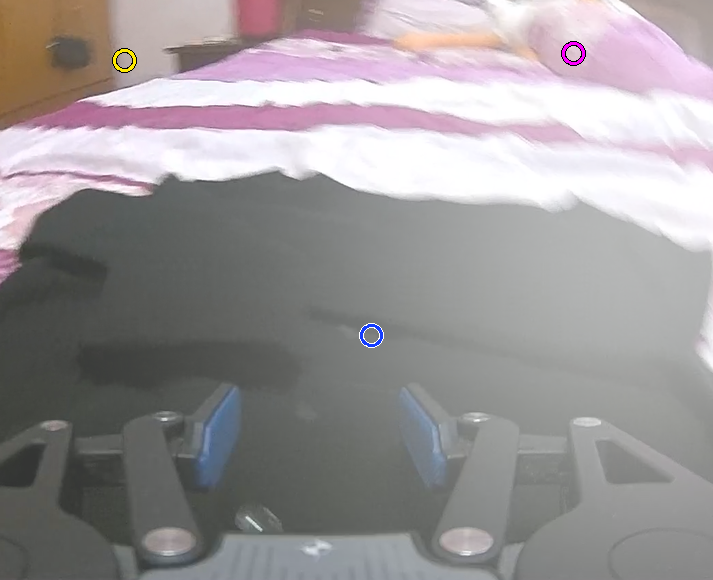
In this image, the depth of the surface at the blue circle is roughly 25.0 cm.
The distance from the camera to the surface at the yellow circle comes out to 244.7 cm.
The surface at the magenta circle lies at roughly 100.0 cm from the camera.
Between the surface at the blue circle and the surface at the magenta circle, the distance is 105.9 cm.
